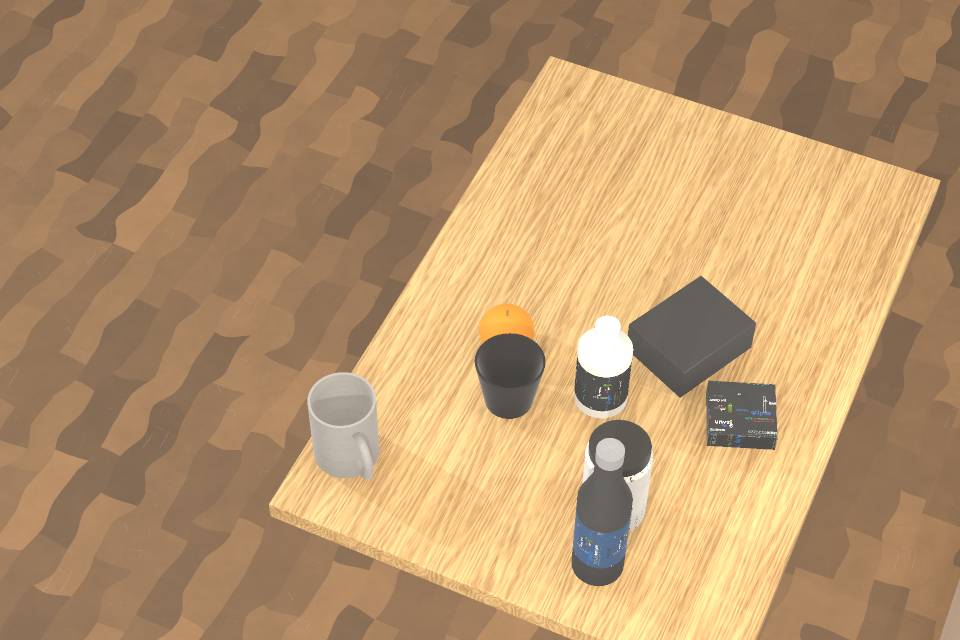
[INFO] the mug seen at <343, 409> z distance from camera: 6.9 ft
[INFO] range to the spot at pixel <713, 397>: 7.0 ft
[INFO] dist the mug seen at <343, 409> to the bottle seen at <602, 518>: 1.2 ft
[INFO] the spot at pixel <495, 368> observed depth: 7.0 ft
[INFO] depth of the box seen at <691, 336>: 7.0 ft
